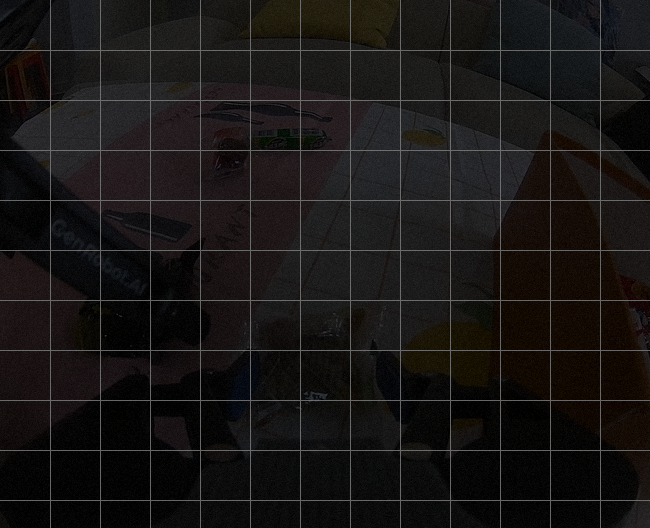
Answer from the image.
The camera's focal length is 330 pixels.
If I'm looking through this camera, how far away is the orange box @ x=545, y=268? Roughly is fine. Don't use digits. Fifteen centimetres.
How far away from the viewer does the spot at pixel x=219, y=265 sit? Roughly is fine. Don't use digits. Twenty-two centimetres.
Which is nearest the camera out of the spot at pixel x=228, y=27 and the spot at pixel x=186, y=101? The spot at pixel x=186, y=101.
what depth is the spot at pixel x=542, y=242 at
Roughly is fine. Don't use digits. Sixteen centimetres.
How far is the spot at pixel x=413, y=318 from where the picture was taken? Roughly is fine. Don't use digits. Twenty-one centimetres.
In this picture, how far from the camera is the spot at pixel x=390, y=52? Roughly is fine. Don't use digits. Seventy-seven centimetres.
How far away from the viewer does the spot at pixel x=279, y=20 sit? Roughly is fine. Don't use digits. Seventy-nine centimetres.
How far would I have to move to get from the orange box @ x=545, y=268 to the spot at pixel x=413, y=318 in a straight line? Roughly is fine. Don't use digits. Nine centimetres.
